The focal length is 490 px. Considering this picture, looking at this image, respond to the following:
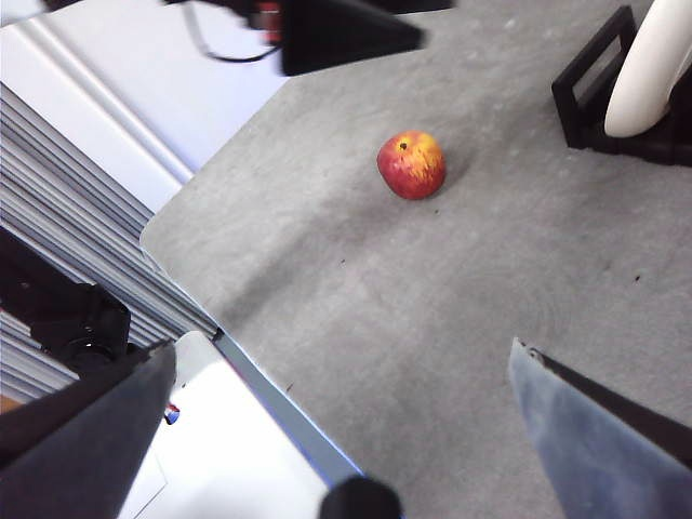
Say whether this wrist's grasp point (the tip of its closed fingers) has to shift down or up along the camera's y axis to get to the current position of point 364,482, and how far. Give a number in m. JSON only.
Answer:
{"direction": "down", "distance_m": 0.051}

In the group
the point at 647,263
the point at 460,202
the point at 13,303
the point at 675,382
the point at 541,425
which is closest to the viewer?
the point at 541,425

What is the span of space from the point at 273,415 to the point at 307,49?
34.7 cm

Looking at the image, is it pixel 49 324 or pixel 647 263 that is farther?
pixel 49 324

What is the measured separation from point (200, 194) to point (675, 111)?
0.70 m

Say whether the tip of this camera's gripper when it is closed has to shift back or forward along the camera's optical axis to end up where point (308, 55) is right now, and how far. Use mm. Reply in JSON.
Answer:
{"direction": "forward", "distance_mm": 159}

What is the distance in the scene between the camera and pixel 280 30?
28.6 centimetres

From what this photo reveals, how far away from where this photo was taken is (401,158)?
1.721ft

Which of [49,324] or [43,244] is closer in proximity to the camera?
[49,324]

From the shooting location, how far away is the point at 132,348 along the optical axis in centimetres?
54.3

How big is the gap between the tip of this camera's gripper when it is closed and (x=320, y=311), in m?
0.41

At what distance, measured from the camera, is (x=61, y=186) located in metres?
1.35

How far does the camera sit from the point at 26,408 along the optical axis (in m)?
0.08

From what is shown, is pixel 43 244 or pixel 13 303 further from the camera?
pixel 43 244

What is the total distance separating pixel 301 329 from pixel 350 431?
14.1 cm

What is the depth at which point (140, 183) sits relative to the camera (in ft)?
4.86

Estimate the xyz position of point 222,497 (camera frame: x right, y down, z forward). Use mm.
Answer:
(-122, 221, 451)

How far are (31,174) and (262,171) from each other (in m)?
0.88

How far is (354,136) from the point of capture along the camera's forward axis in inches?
28.27

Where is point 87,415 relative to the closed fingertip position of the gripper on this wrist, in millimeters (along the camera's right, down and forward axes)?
(-46, 1, -49)

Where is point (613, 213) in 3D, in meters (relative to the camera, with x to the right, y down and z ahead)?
(0.225, -0.039, 0.426)

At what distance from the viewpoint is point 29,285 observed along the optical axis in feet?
1.39

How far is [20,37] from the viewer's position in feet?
3.89

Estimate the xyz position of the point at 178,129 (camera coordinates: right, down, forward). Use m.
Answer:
(-0.533, -0.391, 1.486)

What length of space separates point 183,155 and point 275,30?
4.392 feet

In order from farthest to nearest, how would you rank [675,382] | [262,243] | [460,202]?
[262,243], [460,202], [675,382]
